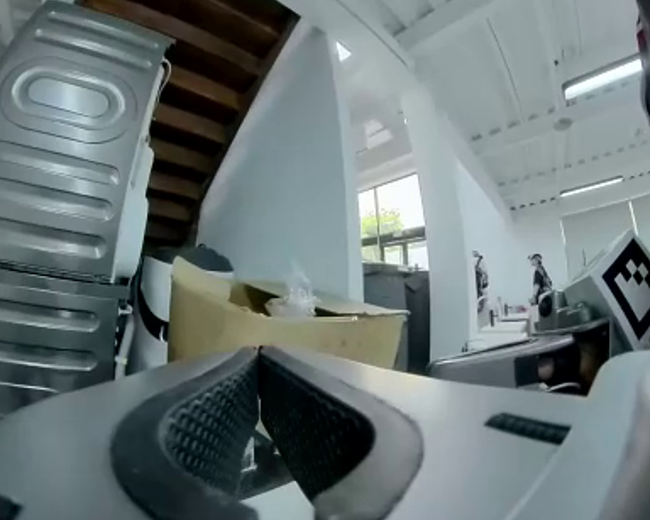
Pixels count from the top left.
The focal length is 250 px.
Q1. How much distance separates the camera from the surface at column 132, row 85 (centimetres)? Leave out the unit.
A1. 48.1

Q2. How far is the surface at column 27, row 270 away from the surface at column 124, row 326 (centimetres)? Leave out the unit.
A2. 27.9

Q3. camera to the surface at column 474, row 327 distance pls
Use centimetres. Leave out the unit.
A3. 158.4

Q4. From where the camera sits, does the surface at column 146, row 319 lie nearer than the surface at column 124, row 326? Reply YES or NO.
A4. NO

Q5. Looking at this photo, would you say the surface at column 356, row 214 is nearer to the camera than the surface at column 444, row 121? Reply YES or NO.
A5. YES

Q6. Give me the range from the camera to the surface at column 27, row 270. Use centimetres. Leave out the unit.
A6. 31.4

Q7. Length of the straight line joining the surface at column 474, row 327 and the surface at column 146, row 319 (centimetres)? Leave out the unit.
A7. 187.0

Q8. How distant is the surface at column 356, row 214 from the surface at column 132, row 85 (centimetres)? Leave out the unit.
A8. 96.2

